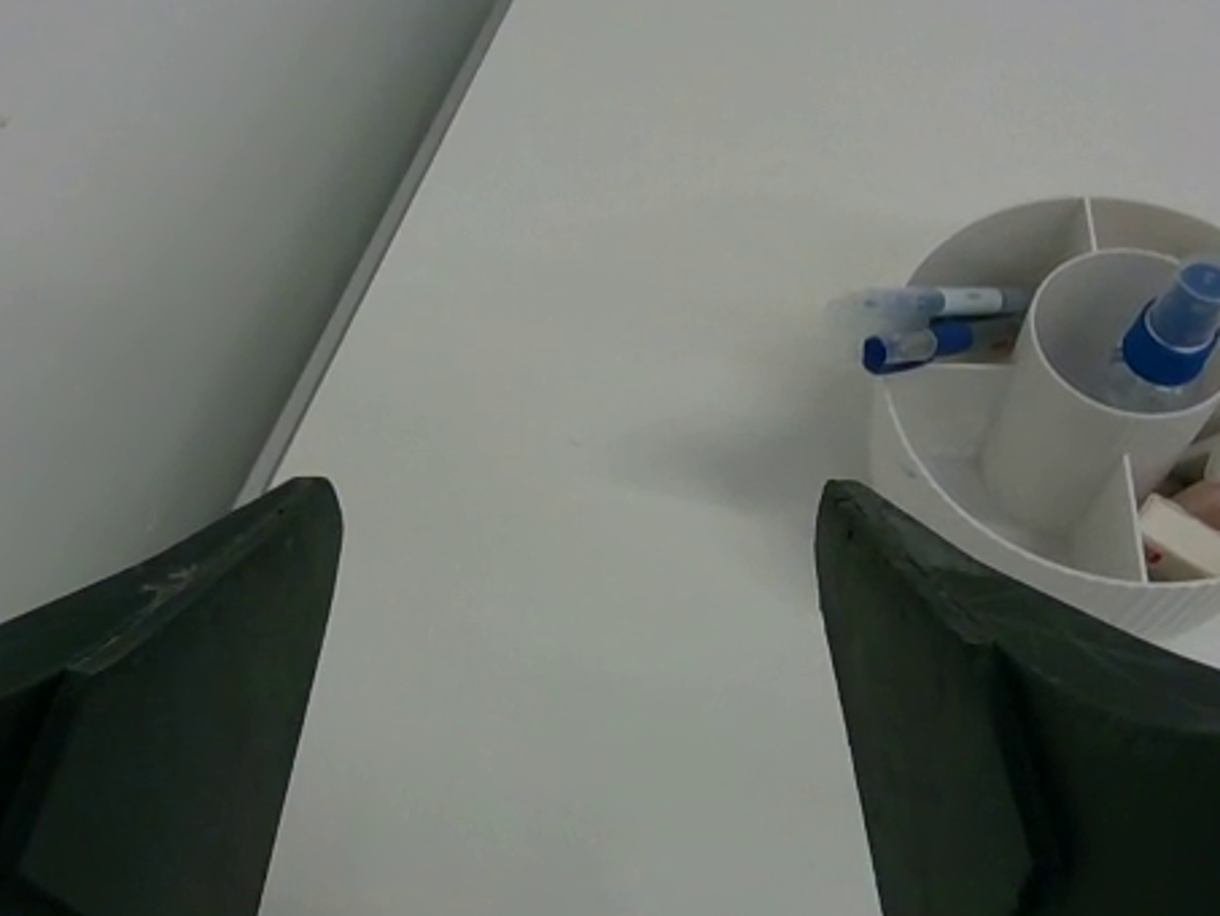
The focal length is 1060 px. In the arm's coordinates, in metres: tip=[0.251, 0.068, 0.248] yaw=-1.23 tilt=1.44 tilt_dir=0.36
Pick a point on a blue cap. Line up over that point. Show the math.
Blue cap: at (1172, 340)
Spot straight below the gripper: (696, 812)
Error right in the picture ≈ 0.149 m
Error up in the picture ≈ 0.104 m
Picture right, in the arm's axes = (cos(yaw), sin(yaw)) = (cos(-1.23), sin(-1.23)) = (0.334, -0.942)
Picture up, in the arm's axes = (-sin(yaw), cos(yaw)) = (0.942, 0.334)
Move = error right × picture right + error up × picture up = 0.149 × (0.334, -0.942) + 0.104 × (0.942, 0.334) = (0.148, -0.106) m
Goal = tip + move = (0.251, 0.068) + (0.148, -0.106) = (0.399, -0.038) m
Distance to move = √(0.148² + (-0.106)²) = 0.182 m
Already lined up (within 0.02 m)? 0.182 ≥ 0.02, so no
